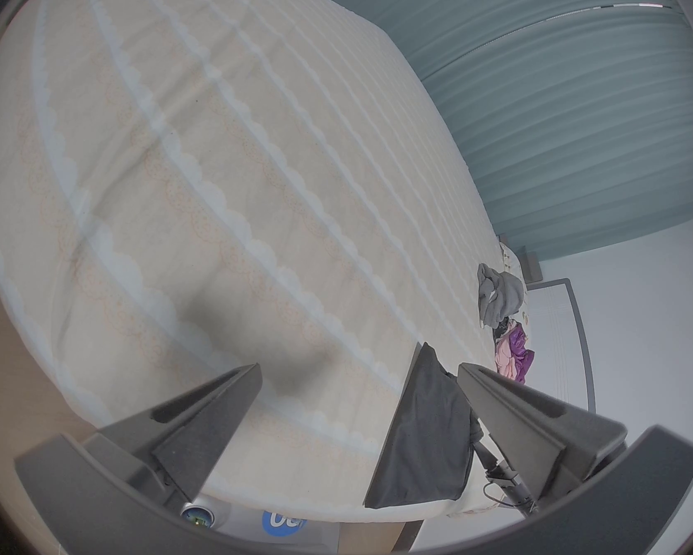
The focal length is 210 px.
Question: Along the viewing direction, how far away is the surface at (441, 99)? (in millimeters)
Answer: 1047 mm

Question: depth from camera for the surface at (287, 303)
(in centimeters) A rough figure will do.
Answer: 17 cm

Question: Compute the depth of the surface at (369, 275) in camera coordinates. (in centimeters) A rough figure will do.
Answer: 24 cm

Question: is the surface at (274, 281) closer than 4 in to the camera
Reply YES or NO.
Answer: NO

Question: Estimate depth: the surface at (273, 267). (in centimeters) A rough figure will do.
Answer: 16 cm

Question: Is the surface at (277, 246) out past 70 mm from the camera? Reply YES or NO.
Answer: YES

